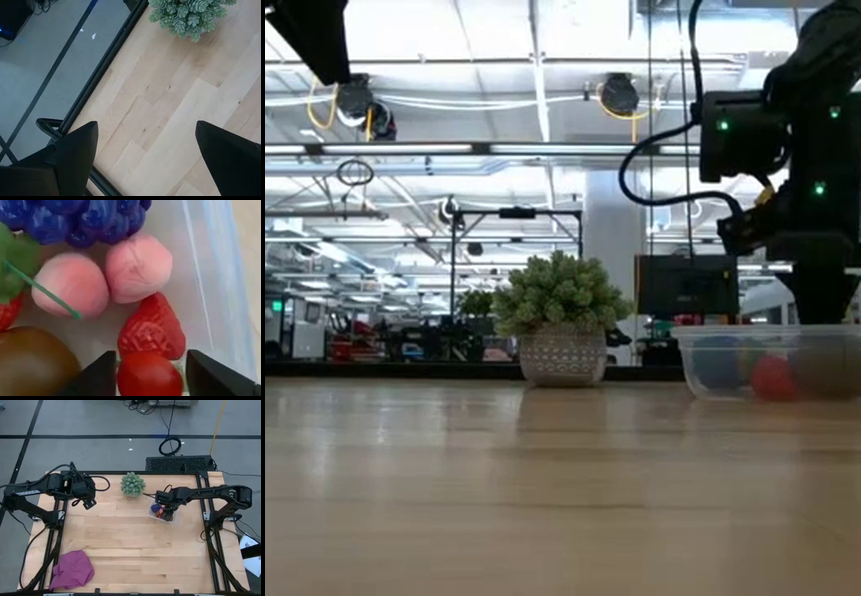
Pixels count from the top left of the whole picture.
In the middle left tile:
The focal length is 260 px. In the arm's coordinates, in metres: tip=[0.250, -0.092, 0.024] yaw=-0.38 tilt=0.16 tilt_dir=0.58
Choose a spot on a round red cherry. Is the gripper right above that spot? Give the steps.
Round red cherry: pixel (149, 381)
Where the gripper would land: (150, 361)
Error right in the image ~ -0.003 m
Error up in the image ~ -0.002 m
Image right, in the arm's axes = (cos(yaw), sin(yaw)) = (cos(-0.38), sin(-0.38)) = (0.929, -0.371)
Image up, in the arm's axes = (-sin(yaw), cos(yaw)) = (0.371, 0.929)
Move = error right * image right + error up * image up = -0.003 * (0.929, -0.371) + (-0.002) * (0.371, 0.929) = (-0.004, -0.001) m
Target = tip + move = (0.250, -0.092) + (-0.004, -0.001) = (0.246, -0.093) m
Distance to move = sqrt((-0.004)**2 + (-0.001)**2) = 0.004 m
Lined up (within 0.02 m)? 0.004 < 0.02, so yes
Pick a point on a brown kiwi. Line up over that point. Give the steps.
Brown kiwi: pixel (19, 372)
Where the gripper would land: (150, 361)
Error right in the image ~ -0.051 m
Error up in the image ~ 0.000 m
Image right, in the arm's axes = (cos(yaw), sin(yaw)) = (cos(-0.38), sin(-0.38)) = (0.929, -0.371)
Image up, in the arm's axes = (-sin(yaw), cos(yaw)) = (0.371, 0.929)
Move = error right * image right + error up * image up = -0.051 * (0.929, -0.371) + 0.000 * (0.371, 0.929) = (-0.047, 0.019) m
Target = tip + move = (0.250, -0.092) + (-0.047, 0.019) = (0.203, -0.073) m
Distance to move = sqrt((-0.047)**2 + 0.019**2) = 0.051 m
Lined up before the move (within 0.02 m)? 0.051 >= 0.02, so no
